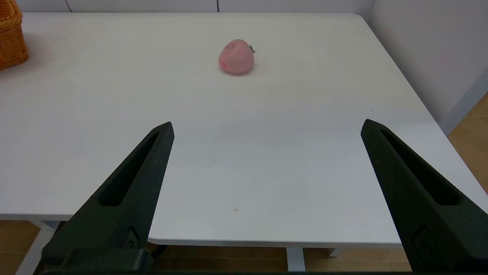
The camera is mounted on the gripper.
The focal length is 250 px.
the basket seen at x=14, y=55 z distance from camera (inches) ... 16.4
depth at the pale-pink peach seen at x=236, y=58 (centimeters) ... 39.8
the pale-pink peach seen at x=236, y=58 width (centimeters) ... 5.7
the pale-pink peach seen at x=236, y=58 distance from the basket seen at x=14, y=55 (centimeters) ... 39.6
